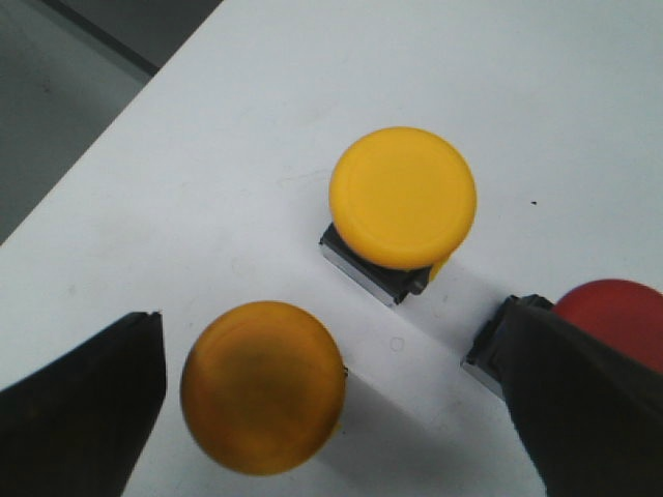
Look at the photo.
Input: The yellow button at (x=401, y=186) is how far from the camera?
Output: about 130 mm
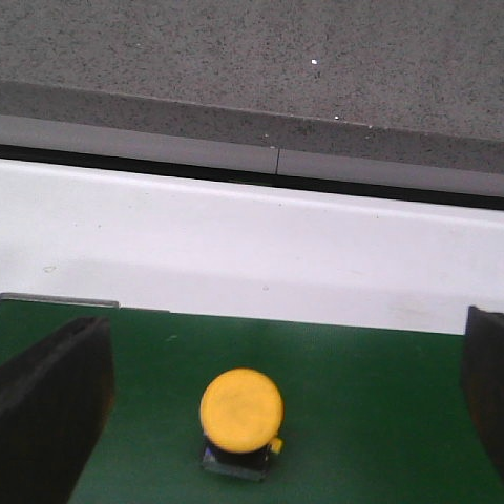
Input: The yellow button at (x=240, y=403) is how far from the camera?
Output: about 257 mm
